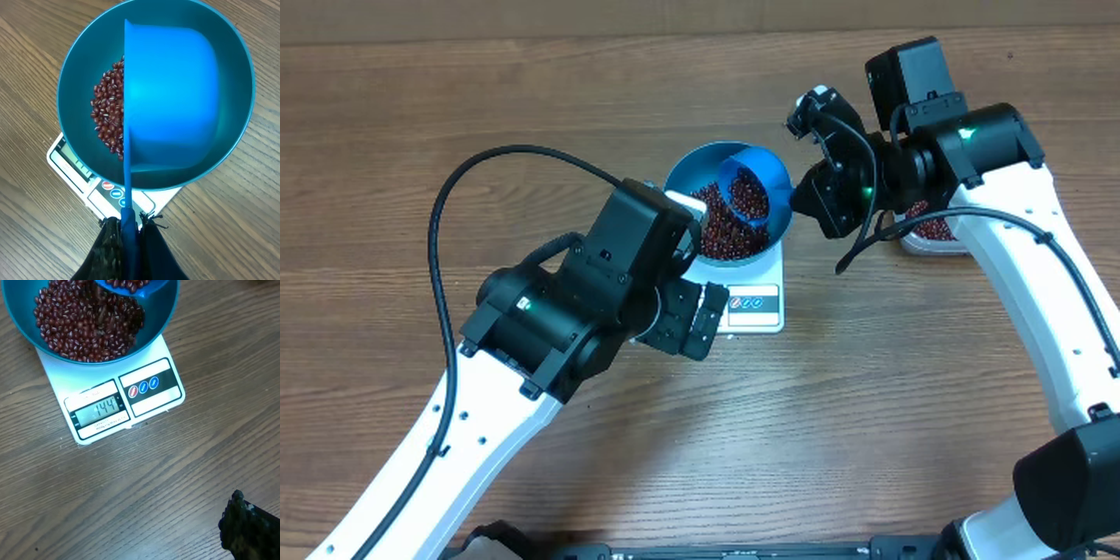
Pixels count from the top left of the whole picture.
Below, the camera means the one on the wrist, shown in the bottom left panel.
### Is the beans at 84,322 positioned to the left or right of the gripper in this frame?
left

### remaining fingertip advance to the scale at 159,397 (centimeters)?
around 23.1 cm

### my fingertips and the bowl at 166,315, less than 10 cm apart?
nope

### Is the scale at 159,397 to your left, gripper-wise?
nope

